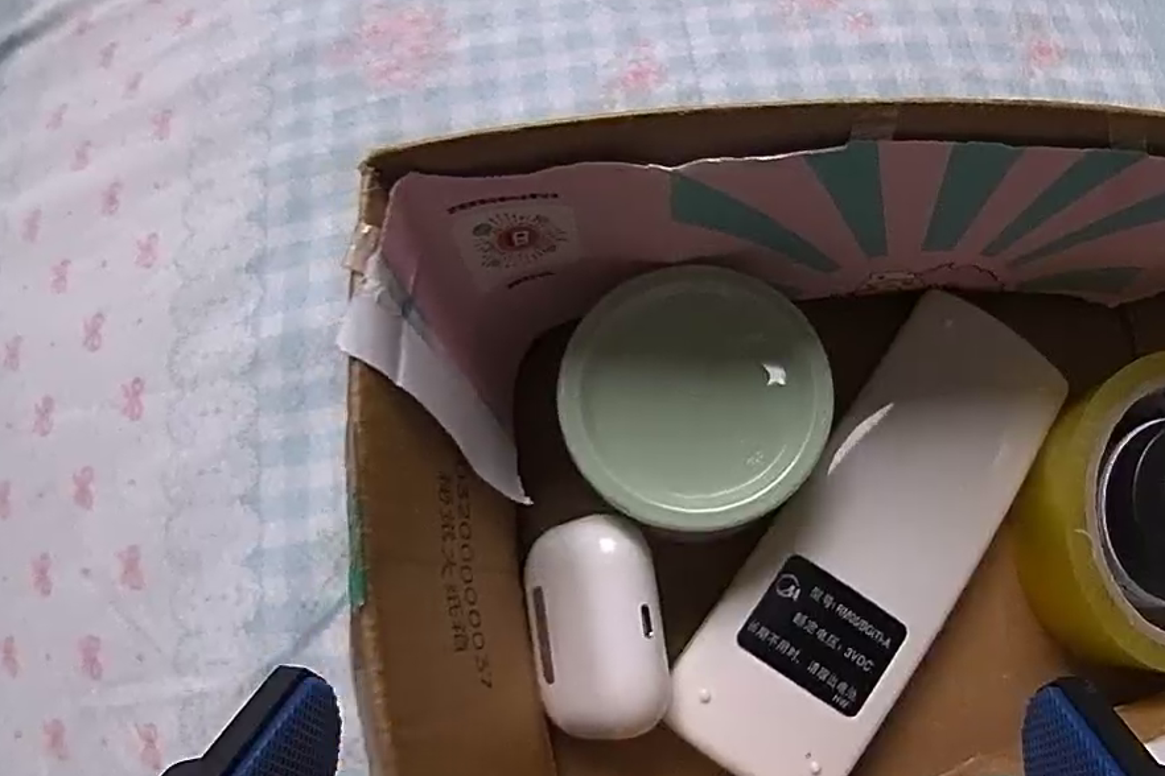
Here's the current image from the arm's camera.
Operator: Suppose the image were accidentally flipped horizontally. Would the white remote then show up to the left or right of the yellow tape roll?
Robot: Right
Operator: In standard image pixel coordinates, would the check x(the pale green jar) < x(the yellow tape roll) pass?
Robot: Yes
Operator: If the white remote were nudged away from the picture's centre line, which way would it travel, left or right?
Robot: Right
